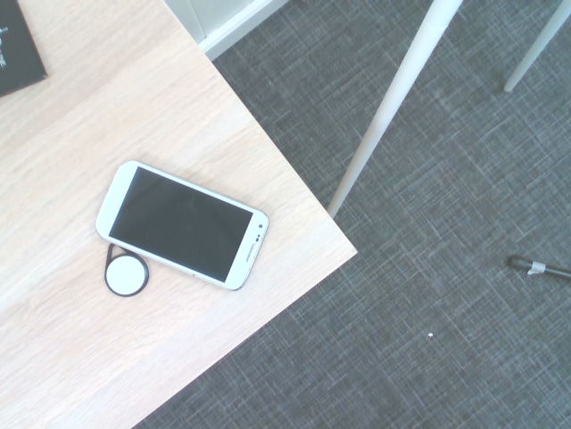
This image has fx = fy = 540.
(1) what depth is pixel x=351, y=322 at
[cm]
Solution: 115.8 centimetres from the camera.
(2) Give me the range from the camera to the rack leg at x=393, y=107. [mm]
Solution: The rack leg at x=393, y=107 sits about 565 millimetres away.
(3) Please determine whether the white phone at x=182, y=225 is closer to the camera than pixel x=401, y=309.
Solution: yes
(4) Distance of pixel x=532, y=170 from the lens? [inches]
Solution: Looks like 46.8 inches.
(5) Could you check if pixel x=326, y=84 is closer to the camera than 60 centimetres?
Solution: no
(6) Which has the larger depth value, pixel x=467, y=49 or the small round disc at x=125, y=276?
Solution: Pixel x=467, y=49 is further.
